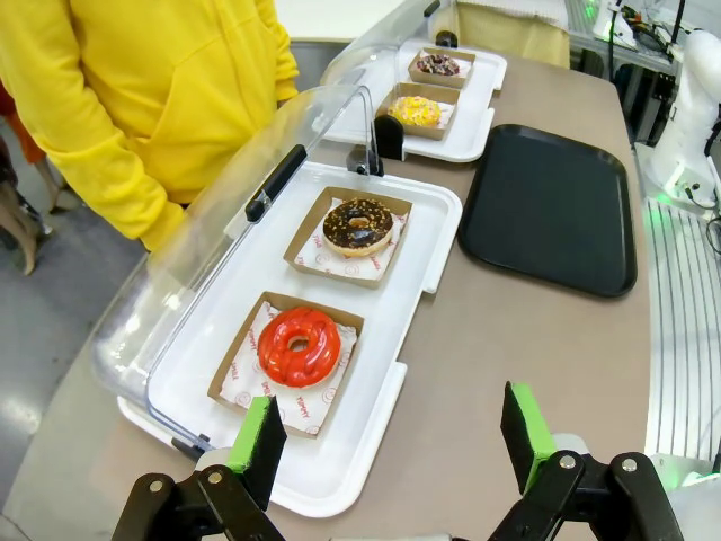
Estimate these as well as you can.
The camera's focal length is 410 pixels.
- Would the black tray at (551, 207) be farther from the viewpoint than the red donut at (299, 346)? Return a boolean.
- true
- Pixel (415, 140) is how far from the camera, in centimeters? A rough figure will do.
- It's roughly 67 centimeters from the lens.
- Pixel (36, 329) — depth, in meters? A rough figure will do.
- It's roughly 1.66 meters from the lens.
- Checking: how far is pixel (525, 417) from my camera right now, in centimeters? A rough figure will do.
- Depth: 11 centimeters.
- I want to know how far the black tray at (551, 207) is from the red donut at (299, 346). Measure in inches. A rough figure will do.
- About 17 inches apart.
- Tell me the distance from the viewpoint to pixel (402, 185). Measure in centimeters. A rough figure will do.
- Somewhere near 58 centimeters.
